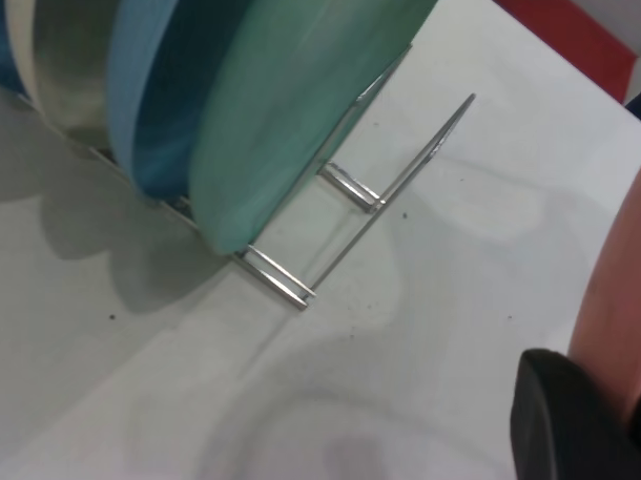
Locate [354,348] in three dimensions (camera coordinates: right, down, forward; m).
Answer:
(0.016, 0.052, 0.305)

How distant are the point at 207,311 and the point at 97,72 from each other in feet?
0.355

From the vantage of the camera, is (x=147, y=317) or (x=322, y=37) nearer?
(x=322, y=37)

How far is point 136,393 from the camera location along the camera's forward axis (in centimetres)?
24.6

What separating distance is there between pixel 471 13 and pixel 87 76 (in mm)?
421

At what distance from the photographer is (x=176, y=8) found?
16.7 centimetres

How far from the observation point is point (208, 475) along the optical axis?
0.242 metres

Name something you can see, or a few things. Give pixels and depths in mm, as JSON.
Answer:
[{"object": "plate rack", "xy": [350, 188], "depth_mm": 365}]

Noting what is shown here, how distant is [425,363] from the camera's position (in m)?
0.320

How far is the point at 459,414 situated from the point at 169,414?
14.3 centimetres

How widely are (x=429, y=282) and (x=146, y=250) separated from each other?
0.508 feet

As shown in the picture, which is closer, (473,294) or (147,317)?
(147,317)

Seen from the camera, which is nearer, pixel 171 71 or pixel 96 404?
pixel 171 71

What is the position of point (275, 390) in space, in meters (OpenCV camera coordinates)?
(-0.019, 0.064, 0.274)

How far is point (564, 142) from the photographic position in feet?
1.677

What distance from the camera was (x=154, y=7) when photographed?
0.544 feet

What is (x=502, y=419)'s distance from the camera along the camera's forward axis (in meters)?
0.324

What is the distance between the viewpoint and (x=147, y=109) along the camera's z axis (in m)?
0.198
